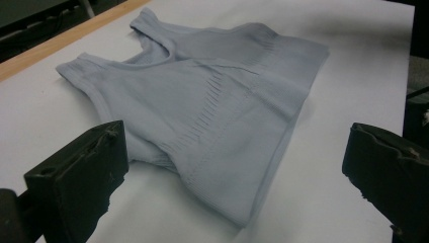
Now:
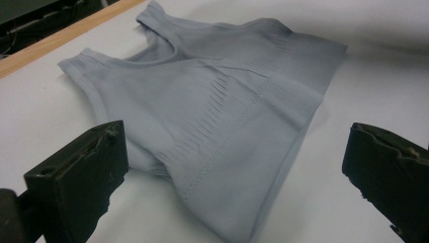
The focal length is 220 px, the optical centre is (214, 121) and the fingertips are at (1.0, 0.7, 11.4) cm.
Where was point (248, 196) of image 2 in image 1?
[246, 180]
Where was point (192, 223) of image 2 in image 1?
[195, 208]
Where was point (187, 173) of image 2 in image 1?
[190, 161]
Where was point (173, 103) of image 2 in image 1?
[172, 100]
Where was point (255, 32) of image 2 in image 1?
[244, 36]
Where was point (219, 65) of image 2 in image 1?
[213, 64]
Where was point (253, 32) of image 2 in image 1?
[242, 36]
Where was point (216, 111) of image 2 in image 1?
[212, 106]
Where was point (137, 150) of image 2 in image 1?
[141, 143]
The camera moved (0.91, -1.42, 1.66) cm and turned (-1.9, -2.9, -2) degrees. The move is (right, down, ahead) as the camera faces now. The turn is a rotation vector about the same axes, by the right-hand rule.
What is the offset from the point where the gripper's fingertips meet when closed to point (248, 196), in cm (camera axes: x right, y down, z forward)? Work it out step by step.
Match in image 1: (246, 180)
Lens distortion: small
With the camera's turn undone = (246, 180) rotated by (1.9, 2.9, 2) degrees = (255, 174)
Parallax in y = 174 - 196 = -22 px
Pixels from centre = 174 - 121 = 53 px
Depth = (focal length * move down - pixels from centre * move ahead) / parallax = (220 * (-1.42) - 53 * 1.66) / (-22) = (-312.4 - 87.98) / (-22) = -400.38 / (-22) = 18.2 cm
Right of the camera = (x - centre x) * depth / focal length = (248 - 214) * 18.2 / 220 = 2.8 cm
Down from the camera = (y - centre y) * depth / focal length = (196 - 121) * 18.2 / 220 = 6.2 cm
Offset = (right, down, depth) - fingertips = (2.8, 6.2, 18.2) - (1.0, 0.7, 11.4) = (1.8, 5.5, 6.8) cm
Between the fingers? no
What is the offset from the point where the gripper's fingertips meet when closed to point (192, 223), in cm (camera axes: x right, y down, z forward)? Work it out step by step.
Match in image 1: (195, 208)
Lens distortion: small
With the camera's turn undone = (195, 208) rotated by (1.9, 2.9, 2) degrees = (203, 199)
Parallax in y = 199 - 223 = -24 px
Pixels from centre = 199 - 121 = 78 px
Depth = (focal length * move down - pixels from centre * move ahead) / parallax = (220 * (-1.42) - 78 * 1.66) / (-24) = (-312.4 - 129.48) / (-24) = -441.88 / (-24) = 18.4 cm
Right of the camera = (x - centre x) * depth / focal length = (192 - 214) * 18.4 / 220 = -1.8 cm
Down from the camera = (y - centre y) * depth / focal length = (223 - 121) * 18.4 / 220 = 8.5 cm
Offset = (right, down, depth) - fingertips = (-1.8, 8.5, 18.4) - (1.0, 0.7, 11.4) = (-2.8, 7.8, 7.0) cm
Between the fingers? no
